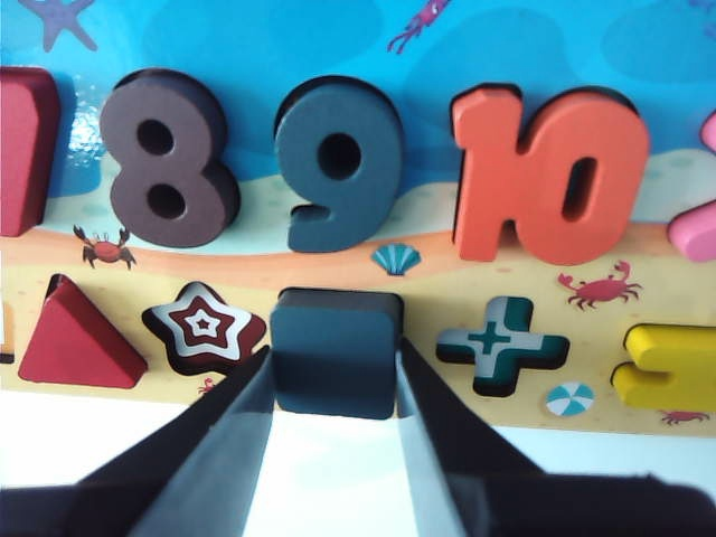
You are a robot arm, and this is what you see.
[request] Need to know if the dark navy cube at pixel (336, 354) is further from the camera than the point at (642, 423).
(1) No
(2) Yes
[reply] 1
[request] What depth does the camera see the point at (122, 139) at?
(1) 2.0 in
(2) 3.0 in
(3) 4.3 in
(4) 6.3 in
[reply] 3
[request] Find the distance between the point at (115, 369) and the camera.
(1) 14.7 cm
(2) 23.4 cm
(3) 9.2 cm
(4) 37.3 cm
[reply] 1
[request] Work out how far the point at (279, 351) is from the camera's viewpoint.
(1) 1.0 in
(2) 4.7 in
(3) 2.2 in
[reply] 2
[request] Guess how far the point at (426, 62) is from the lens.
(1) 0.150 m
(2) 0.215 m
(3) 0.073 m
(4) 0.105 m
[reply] 4
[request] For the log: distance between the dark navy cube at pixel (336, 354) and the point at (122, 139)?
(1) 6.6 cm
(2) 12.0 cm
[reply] 1
